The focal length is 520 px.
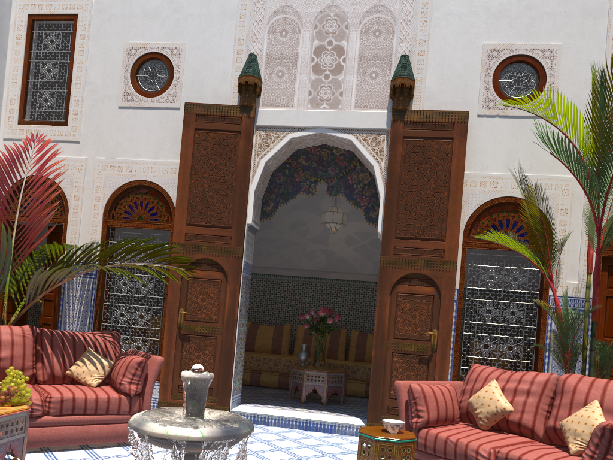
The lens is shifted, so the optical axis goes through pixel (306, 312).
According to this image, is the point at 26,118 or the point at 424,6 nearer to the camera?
the point at 424,6

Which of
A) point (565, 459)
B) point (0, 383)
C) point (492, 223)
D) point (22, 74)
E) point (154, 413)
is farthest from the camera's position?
point (22, 74)

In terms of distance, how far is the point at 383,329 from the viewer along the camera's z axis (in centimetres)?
398

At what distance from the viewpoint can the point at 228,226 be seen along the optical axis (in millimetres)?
4175

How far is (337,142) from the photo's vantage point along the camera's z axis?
14.1 ft

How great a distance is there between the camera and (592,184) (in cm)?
286

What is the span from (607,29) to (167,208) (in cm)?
363

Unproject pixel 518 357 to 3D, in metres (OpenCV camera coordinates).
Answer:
(2.37, 0.50, 5.87)

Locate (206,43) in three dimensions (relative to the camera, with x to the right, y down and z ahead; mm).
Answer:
(-824, -2226, 4334)

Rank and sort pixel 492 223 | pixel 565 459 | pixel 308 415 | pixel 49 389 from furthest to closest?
pixel 308 415, pixel 492 223, pixel 49 389, pixel 565 459

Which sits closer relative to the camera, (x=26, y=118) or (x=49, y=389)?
(x=49, y=389)

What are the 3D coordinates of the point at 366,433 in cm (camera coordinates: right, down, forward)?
(29, 60, 258)

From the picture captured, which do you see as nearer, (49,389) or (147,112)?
(49,389)

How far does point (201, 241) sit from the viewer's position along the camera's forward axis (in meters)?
4.19

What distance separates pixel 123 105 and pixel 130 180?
0.64 meters

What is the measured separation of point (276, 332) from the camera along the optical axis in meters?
6.28

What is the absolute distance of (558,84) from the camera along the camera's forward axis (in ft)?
12.8

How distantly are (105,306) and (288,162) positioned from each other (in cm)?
199

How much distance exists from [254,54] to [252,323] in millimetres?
3135

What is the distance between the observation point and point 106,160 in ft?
14.5

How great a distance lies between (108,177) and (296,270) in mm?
2668

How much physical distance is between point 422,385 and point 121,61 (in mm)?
3679

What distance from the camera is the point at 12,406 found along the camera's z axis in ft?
8.20
